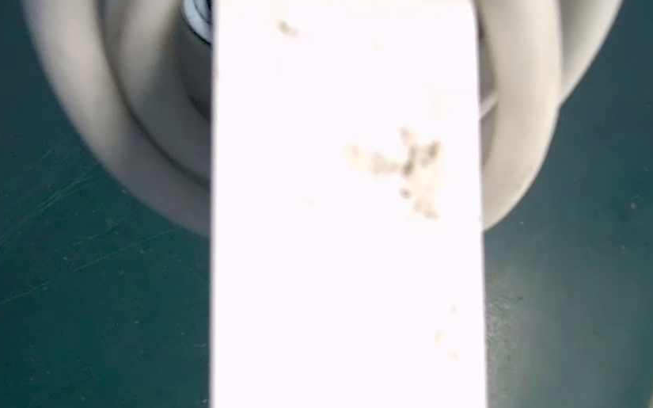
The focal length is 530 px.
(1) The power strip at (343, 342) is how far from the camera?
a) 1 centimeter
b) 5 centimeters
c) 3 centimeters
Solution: b)
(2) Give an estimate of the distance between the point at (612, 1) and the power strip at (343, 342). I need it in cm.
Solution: 5 centimeters
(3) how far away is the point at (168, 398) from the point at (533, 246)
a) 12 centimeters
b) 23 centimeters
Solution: b)
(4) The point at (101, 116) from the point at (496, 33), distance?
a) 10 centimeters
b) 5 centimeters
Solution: b)
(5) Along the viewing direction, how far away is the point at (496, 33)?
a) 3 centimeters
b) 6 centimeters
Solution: b)
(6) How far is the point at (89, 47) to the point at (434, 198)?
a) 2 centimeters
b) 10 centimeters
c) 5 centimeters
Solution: c)
